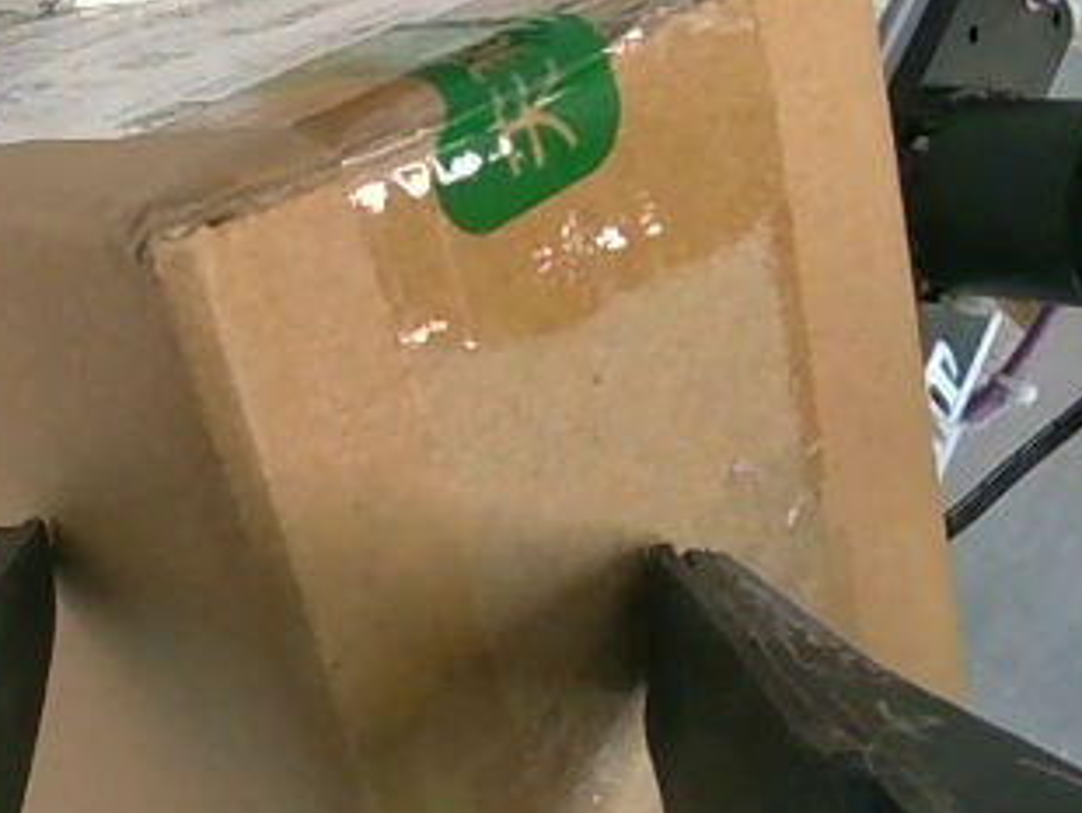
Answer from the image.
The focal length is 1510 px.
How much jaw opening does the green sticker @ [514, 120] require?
1.4 cm

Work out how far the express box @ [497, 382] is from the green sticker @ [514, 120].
2.2 cm

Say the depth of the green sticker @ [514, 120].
12.3 cm

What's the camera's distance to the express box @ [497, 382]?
12.6 cm

